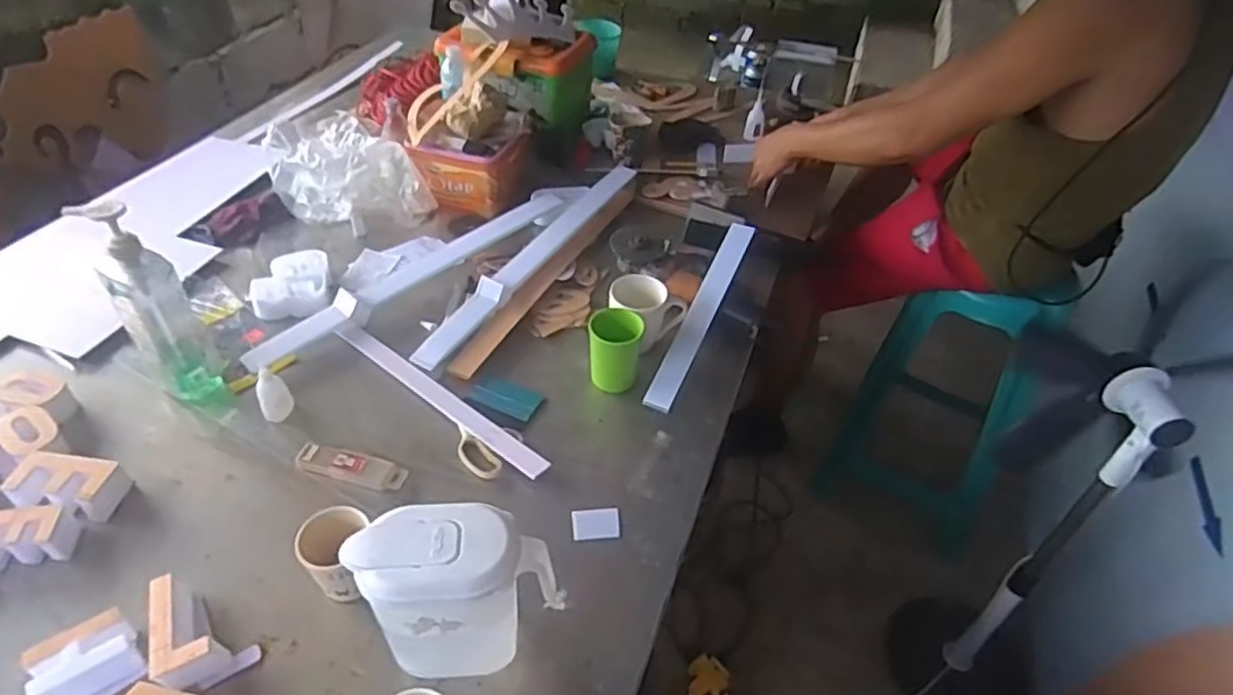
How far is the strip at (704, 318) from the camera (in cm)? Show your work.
Endpoints: (746, 225), (653, 410)
Physical span ≈ 31.7 cm
Span in the image = sqrt((746 - 653)^2 + (410 - 225)^2) = 207 px
Focal length ≈ 710 px
Depth = focal length * physical span / span in the image = 710 * 31.7 / 207 = 108.7 cm
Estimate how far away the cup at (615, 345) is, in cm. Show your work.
Endpoints: (615, 308), (615, 394)
Physical span ≈ 12.0 cm
Span in the image = 394 - 308 = 86 px
Depth = focal length * physical span / span in the image = 710 * 12.0 / 86 = 99.1 cm
